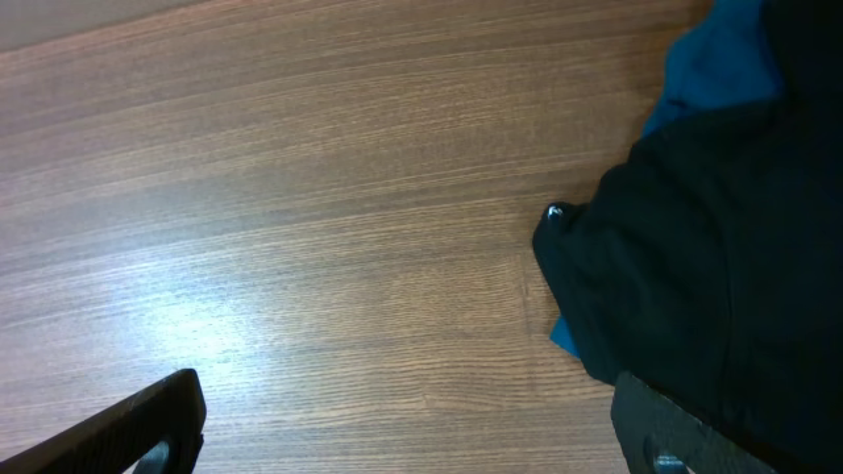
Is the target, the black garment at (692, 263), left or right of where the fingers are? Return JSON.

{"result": "right"}

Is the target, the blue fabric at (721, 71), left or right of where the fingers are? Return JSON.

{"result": "right"}

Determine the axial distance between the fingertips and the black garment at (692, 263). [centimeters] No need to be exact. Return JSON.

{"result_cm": 16}

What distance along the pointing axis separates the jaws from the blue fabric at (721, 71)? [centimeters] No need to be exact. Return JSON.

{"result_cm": 23}

